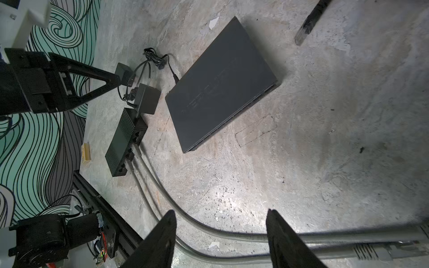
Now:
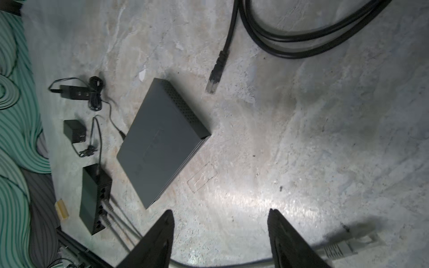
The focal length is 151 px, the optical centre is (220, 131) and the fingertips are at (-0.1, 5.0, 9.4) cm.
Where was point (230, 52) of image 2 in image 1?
out of view
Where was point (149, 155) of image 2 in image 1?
[204, 97]
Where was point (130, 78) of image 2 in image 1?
[199, 26]
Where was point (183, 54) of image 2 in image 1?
[268, 1]
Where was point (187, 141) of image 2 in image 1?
[260, 80]
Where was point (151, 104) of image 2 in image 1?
[223, 44]
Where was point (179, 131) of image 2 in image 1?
[251, 69]
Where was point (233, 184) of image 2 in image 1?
[294, 140]
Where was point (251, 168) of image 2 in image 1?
[325, 123]
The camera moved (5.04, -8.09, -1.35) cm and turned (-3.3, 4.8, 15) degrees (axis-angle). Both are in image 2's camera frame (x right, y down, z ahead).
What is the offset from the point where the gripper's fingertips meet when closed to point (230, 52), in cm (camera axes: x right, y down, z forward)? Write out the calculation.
Match in image 1: out of view, so can't triangulate
Depth ≈ 16.9 cm
Right of the camera ≈ 1.1 cm
Down from the camera ≈ -8.3 cm
From the fingertips = (right, down, depth) - fingertips = (1.1, -8.3, 16.9) - (-0.1, 5.0, 9.4) = (1.2, -13.3, 7.5) cm
Would closing now pinch that exact spot? no
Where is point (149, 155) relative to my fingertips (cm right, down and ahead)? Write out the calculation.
Match in image 1: (204, 97)
Lens distortion: small
With the camera's turn undone = (204, 97) rotated by (3.3, -4.8, -15) degrees = (181, 94)
Shift in y = 94 - 155 = -61 px
Pixels from centre = 94 - 131 = -37 px
Depth = (focal length * move down - pixels from centre * move ahead) / shift = (151 * (-8.09) - (-37) * (-1.35)) / (-61) = (-1221.59 - 49.95) / (-61) = -1271.54 / (-61) = 20.8 cm
Right of the camera ≈ -9.9 cm
Down from the camera ≈ 3.0 cm
From the fingertips = (right, down, depth) - fingertips = (-9.9, 3.0, 20.8) - (-0.1, 5.0, 9.4) = (-9.8, -2.0, 11.4) cm
Would closing now pinch that exact spot? no
